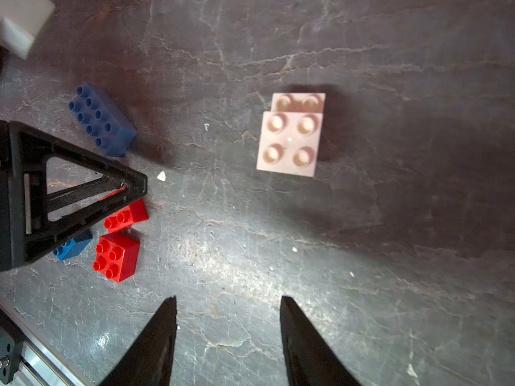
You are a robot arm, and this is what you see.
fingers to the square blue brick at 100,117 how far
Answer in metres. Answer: 0.182
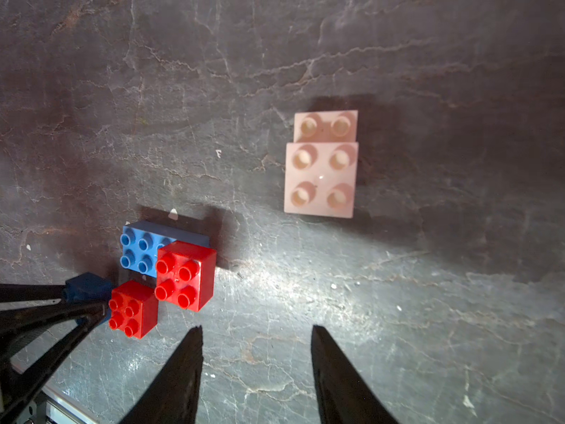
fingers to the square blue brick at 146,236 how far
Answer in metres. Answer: 0.115
